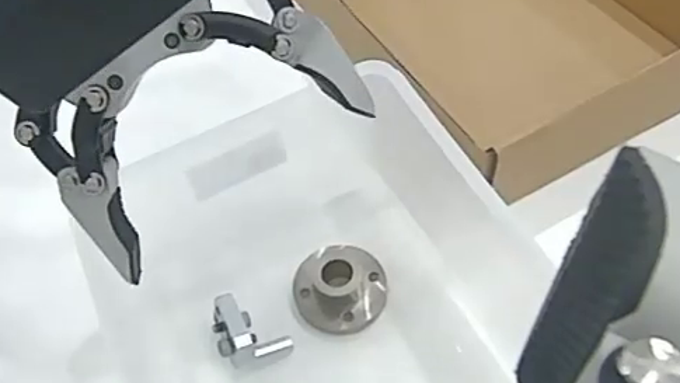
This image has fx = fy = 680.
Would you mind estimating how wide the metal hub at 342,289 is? about 0.054 m
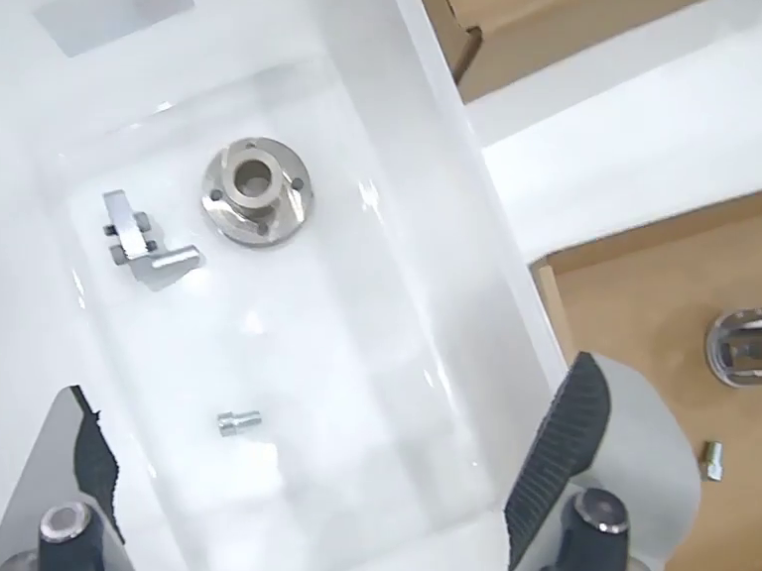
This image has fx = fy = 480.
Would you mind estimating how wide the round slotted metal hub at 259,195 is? about 0.056 m
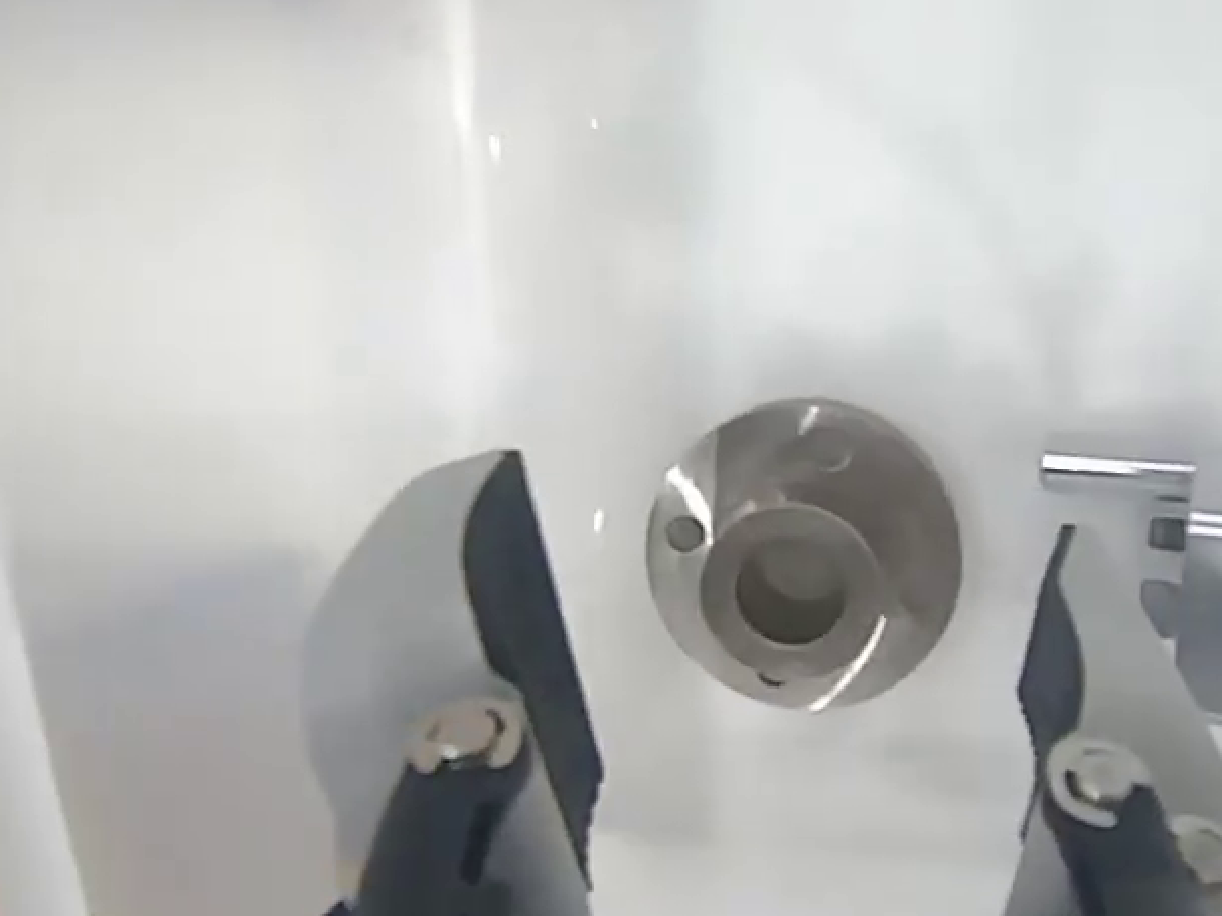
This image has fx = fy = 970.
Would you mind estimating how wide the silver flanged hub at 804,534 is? about 0.053 m
